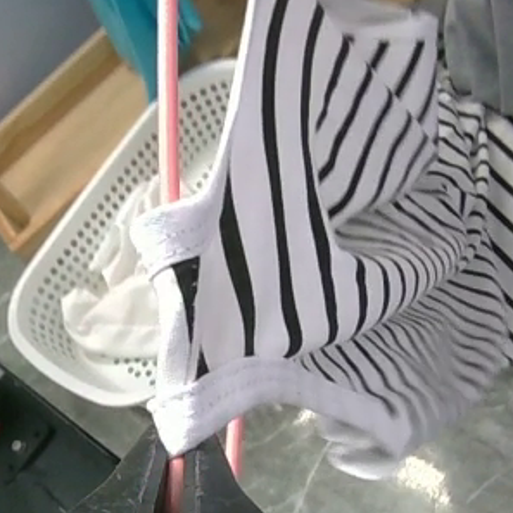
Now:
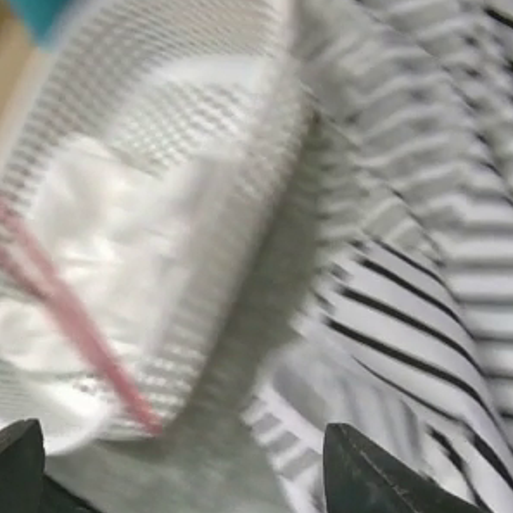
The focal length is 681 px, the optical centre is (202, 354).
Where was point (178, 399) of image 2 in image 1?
hidden
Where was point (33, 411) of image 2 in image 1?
[91, 377]
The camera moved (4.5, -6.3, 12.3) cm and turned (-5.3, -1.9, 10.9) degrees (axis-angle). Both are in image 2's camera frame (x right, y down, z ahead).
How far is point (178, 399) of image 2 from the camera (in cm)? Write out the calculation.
In image 1: hidden, so can't triangulate
Depth by eye ≈ 46.1 cm
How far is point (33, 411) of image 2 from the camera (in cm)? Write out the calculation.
In image 1: (91, 377)
Lens distortion: small
Corrected for the turn = (91, 377) rotated by (5.3, 1.9, -10.9) degrees = (114, 333)
Parallax in x = 114 − 33 = 81 px
Pixels from centre = 114 − 202 = -88 px
Depth = (focal length × move right − pixels from centre × move ahead) ÷ parallax = (681 × 4.5 − (-88) × 12.3) ÷ 81 = (3064.5 − (-1082.4)) ÷ 81 = 4146.9 ÷ 81 = 51.2 cm
